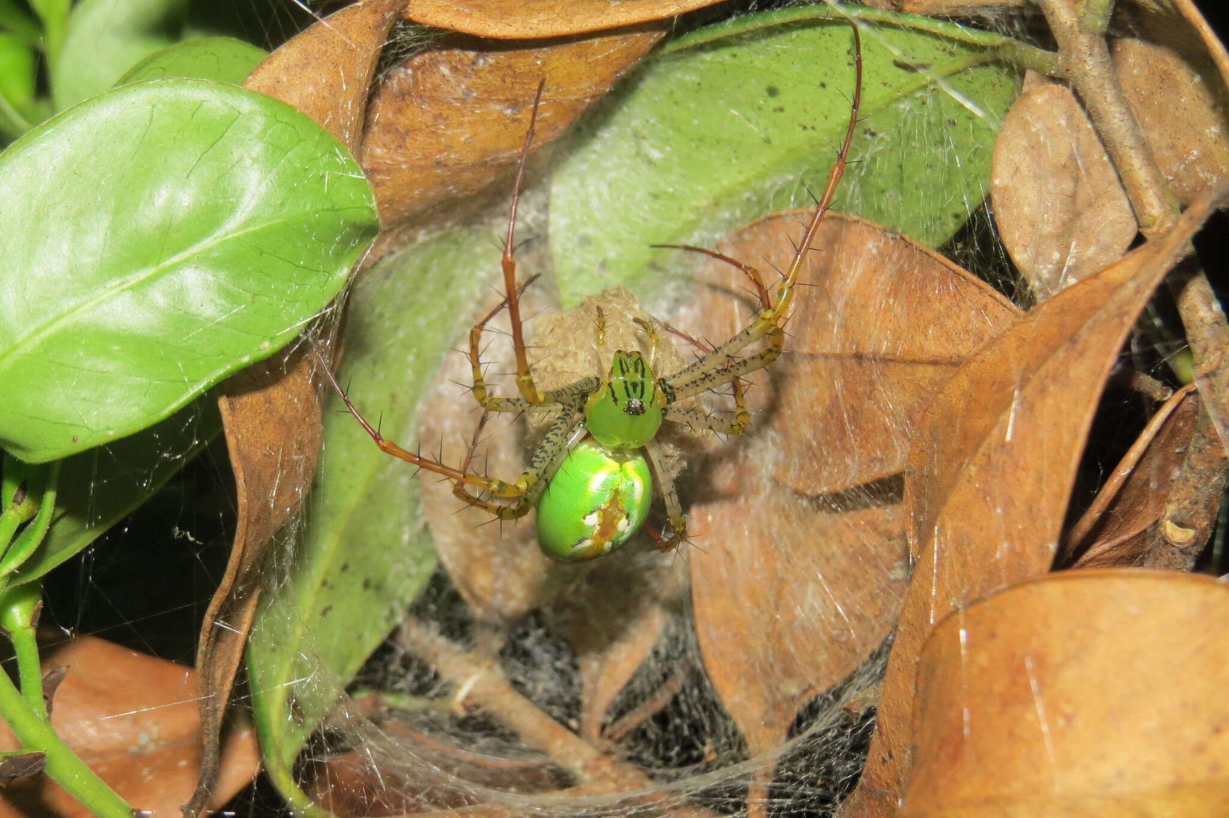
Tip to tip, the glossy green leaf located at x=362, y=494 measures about 4 cm.
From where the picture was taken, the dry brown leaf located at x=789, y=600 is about 9 cm away.
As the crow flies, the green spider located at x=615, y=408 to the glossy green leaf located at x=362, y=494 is 2 cm.
